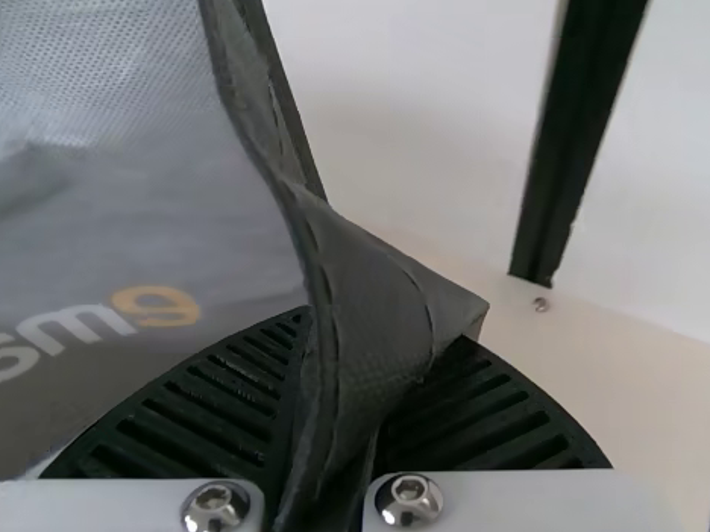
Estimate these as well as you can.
Which of these is closer to the viewer: the spot at pixel (636,243) or the spot at pixel (604,111)? Tell me briefly.
The spot at pixel (604,111) is nearer the lens.
What's the range from the camera to the spot at pixel (357,100)? A rough figure will do. Tell me briefly.
Depth: 44 cm.
Depth to the spot at pixel (668,323), please. A rough figure will do. Tell me briefly.
Approximately 47 cm.
Camera distance of the spot at pixel (601,390)? A rough figure will do. Tell me briefly.
Maybe 45 cm.
